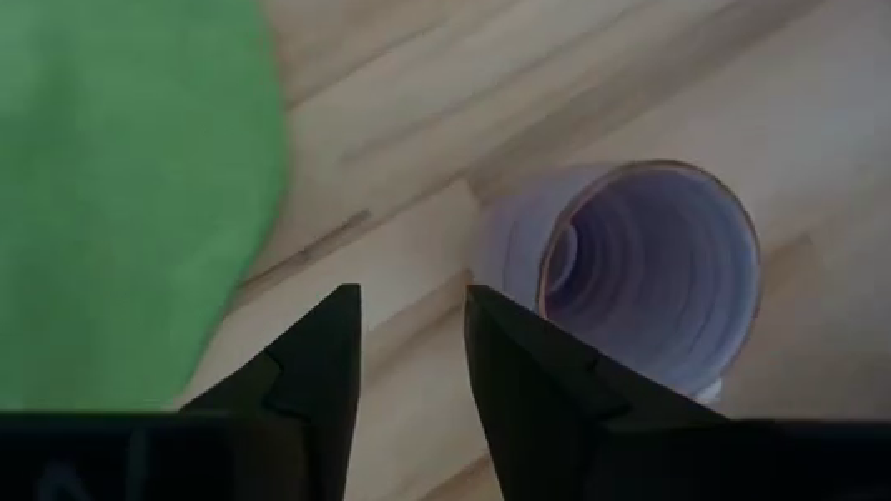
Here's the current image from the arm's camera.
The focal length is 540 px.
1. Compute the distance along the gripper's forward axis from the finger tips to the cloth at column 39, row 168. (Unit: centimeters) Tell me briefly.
12.6 cm.
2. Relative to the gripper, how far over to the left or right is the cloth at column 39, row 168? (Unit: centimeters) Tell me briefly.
15.4 cm to the left, roughly.
